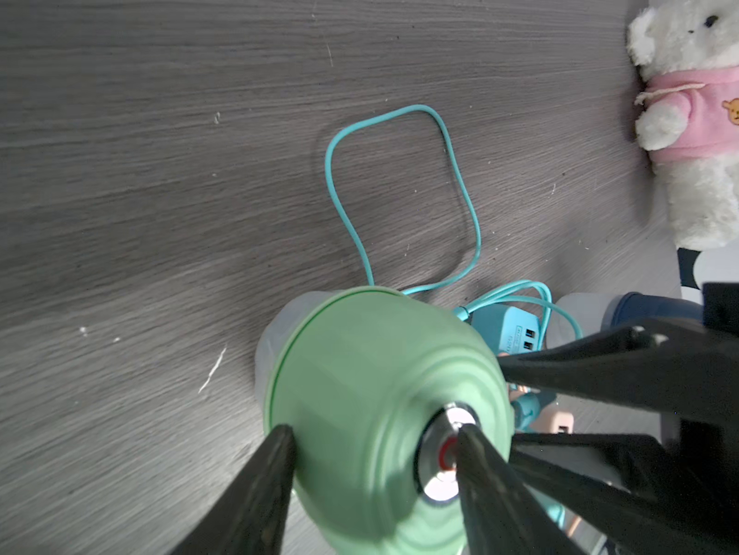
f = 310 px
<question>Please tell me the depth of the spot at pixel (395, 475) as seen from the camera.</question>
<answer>0.082m</answer>
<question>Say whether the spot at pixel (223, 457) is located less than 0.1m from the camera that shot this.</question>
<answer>No</answer>
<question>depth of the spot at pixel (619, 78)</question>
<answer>0.396m</answer>
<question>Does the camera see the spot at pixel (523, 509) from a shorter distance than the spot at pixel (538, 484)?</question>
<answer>Yes</answer>
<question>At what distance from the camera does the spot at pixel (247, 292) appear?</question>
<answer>0.167m</answer>
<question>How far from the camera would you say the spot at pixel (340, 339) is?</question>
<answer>0.096m</answer>
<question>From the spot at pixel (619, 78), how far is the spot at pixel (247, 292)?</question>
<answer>0.519m</answer>
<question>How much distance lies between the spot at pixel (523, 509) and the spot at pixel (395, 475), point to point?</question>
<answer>0.031m</answer>
